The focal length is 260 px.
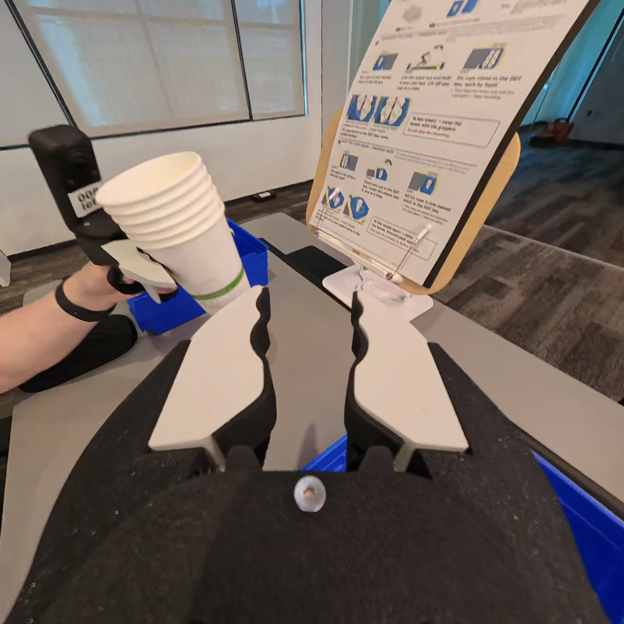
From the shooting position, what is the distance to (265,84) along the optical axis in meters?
2.686

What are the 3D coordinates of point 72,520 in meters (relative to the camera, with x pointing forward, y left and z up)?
(0.048, 0.044, -0.038)

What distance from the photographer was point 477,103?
324 mm

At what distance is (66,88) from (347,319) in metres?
2.862

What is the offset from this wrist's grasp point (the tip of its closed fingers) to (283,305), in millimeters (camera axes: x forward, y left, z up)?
(446, 63, 5)

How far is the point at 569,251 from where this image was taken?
210.0 centimetres

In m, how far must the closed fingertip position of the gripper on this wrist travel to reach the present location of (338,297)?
0.460

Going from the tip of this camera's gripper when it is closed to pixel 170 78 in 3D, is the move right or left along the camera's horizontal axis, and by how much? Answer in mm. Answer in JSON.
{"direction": "left", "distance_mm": 1213}

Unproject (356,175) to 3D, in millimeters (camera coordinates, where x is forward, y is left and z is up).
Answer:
(467, -79, 244)

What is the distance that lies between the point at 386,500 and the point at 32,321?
0.511 meters

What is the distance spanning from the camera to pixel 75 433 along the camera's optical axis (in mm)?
389

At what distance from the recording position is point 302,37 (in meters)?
2.651

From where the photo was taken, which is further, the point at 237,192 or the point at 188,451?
the point at 237,192

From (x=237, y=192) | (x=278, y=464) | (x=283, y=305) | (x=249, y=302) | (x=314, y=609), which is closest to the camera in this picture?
(x=314, y=609)

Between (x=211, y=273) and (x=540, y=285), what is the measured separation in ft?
7.365

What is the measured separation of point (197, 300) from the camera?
28.8 centimetres

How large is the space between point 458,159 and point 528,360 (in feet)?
1.203

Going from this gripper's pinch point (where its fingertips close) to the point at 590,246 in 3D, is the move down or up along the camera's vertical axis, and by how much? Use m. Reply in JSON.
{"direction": "up", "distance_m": 0.533}

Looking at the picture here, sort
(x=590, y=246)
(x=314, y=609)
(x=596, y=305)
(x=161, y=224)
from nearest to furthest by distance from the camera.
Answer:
(x=314, y=609) → (x=161, y=224) → (x=596, y=305) → (x=590, y=246)

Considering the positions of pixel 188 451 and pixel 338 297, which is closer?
pixel 188 451

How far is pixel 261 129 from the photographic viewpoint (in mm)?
2838

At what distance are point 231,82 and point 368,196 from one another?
299.6 cm

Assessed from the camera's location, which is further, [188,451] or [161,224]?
[161,224]

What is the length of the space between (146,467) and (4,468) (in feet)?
2.297

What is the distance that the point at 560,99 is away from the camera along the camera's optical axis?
4.749 m

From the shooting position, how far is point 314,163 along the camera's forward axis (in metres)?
3.439

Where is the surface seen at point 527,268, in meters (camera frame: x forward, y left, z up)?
(1.926, -1.587, 0.317)
